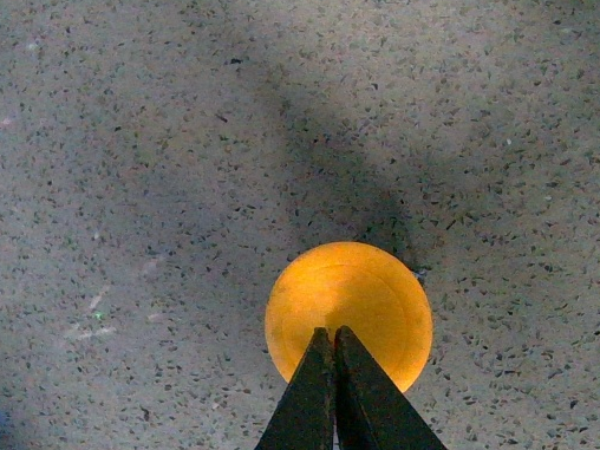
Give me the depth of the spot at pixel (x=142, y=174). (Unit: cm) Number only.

20.1

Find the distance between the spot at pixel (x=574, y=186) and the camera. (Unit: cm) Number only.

16.3

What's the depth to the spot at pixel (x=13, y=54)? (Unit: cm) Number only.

22.4

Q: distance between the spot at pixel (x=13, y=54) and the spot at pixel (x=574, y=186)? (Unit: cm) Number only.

24.9

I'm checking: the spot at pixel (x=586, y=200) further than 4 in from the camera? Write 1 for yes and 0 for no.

1

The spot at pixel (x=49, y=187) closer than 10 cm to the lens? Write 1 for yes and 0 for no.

0

